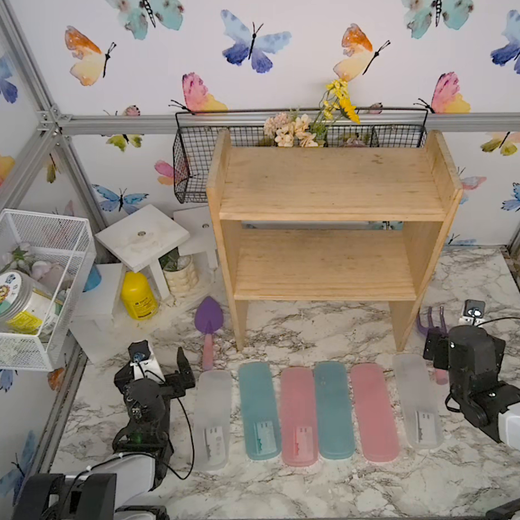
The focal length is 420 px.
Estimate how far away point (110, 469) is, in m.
0.540
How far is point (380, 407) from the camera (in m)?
0.934
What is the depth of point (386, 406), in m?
0.934
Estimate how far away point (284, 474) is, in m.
0.844
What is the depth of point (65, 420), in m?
0.918
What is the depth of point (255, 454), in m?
0.856
